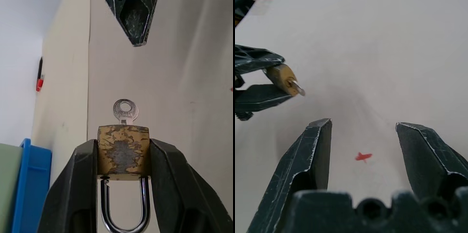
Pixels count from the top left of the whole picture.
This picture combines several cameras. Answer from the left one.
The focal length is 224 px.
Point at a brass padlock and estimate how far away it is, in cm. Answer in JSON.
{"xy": [122, 156], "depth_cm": 9.2}
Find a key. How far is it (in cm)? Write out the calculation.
Pixel: (123, 110)
Edge pixels: (113, 111), (138, 111)
Size in the image = 138 - 113 = 25 px
Actual size ≈ 1.2 cm
Distance = focal length · actual size / size in the image = 224 · 1.2 / 25 = 10.8 cm
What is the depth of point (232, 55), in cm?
14.9
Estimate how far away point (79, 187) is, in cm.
6.5
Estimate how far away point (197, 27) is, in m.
0.182
